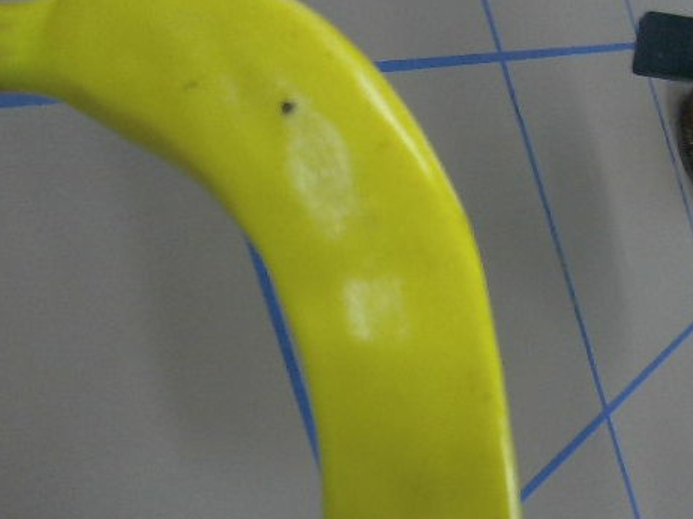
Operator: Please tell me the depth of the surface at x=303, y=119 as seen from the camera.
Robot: ~10.9cm.
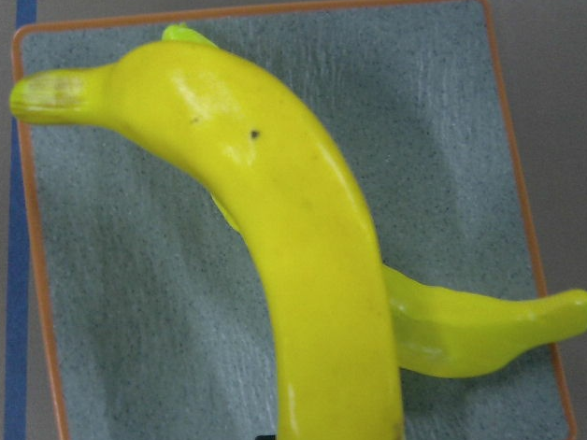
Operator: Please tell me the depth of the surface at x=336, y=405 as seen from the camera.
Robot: ~11.2cm.
